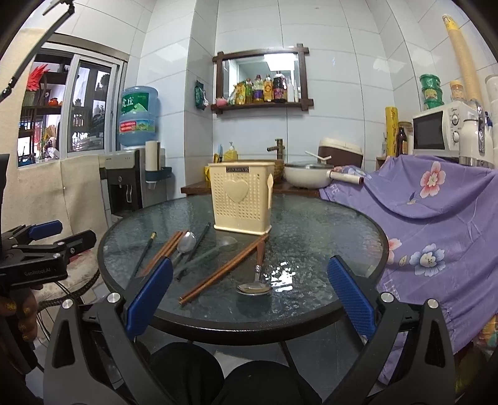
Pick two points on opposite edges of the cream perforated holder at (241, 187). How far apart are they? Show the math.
Physical size ≈ 15.8 cm
Edges: (241, 162), (241, 232)
Apparent size = 232 - 162 = 70 px
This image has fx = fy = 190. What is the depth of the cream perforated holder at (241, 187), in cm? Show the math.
Distance from the camera = focal length · physical size / apparent size = 190 · 15.8 / 70 = 42.9 cm
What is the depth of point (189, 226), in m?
0.473
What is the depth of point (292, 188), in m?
1.020
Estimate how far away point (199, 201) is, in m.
0.753
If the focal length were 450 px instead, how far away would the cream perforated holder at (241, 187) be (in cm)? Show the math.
Distance from the camera = focal length · physical size / apparent size = 450 · 15.8 / 70 = 101.6 cm
